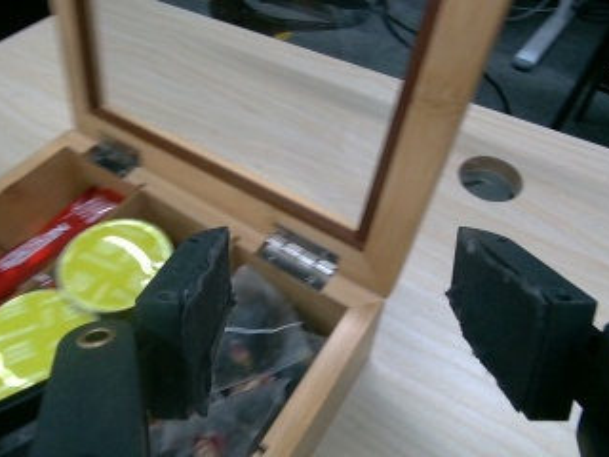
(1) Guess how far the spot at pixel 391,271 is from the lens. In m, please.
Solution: 0.184 meters.
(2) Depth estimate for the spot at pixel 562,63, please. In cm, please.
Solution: 146.6 centimeters.
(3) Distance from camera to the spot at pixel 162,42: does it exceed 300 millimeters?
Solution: Yes.
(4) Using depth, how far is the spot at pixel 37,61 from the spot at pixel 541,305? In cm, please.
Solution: 54.4 centimeters.
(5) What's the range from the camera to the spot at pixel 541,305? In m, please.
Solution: 0.066 meters.
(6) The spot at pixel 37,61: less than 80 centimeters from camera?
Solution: Yes.
